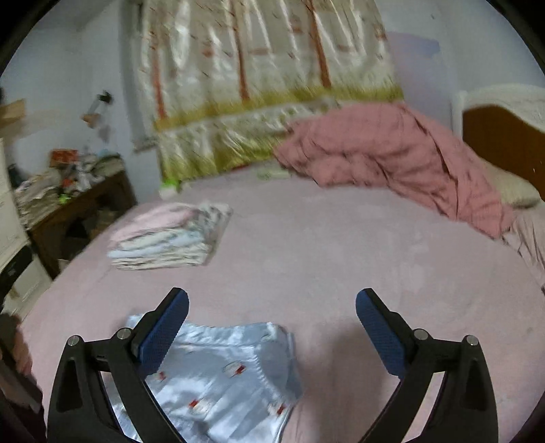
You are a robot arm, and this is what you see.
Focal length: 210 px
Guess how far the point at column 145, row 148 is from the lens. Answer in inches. 48.1 in
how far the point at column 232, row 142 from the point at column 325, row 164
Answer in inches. 23.6 in
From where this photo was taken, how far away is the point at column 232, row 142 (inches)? 43.4 in
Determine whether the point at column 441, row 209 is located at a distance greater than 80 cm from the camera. no
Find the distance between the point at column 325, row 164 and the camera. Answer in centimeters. 76.0 cm
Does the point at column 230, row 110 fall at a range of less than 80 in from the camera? yes
